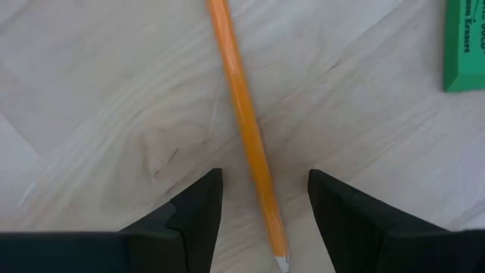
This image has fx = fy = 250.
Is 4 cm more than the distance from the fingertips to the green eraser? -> no
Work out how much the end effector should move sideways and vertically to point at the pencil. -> 0.3 cm to the left / 0.9 cm up
